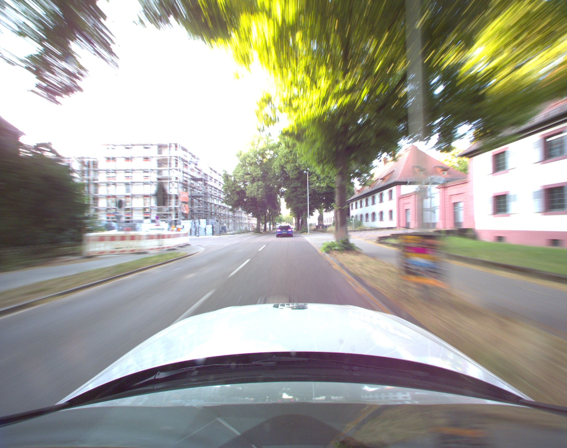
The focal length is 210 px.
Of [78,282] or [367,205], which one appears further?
[367,205]

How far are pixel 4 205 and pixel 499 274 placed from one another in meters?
15.8

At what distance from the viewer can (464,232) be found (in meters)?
16.9

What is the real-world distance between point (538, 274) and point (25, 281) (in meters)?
13.0

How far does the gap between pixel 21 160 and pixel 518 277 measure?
16.5 metres

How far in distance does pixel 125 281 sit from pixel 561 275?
10.8 m

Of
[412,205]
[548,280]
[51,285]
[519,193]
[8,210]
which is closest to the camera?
[548,280]

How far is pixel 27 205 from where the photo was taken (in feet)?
26.4

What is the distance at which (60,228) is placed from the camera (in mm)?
11968

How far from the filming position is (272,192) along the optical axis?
48055mm

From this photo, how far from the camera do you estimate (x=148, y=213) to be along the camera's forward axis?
3407 centimetres

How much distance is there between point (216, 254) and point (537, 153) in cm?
1956

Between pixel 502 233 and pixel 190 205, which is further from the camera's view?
pixel 190 205

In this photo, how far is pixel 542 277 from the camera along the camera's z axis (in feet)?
16.3

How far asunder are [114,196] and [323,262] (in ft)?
130

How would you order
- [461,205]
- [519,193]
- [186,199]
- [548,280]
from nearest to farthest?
[548,280] → [519,193] → [461,205] → [186,199]

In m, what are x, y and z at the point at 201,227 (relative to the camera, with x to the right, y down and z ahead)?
(-14.16, 0.73, 34.85)

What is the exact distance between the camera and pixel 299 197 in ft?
109

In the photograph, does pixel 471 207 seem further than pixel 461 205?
No

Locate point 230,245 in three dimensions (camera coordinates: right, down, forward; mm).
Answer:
(-4181, 1666, 15472)

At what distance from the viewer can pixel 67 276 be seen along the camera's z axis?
6.17 m

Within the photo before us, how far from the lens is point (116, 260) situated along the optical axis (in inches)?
353

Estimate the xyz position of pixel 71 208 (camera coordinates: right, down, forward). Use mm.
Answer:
(-10526, -704, 10352)
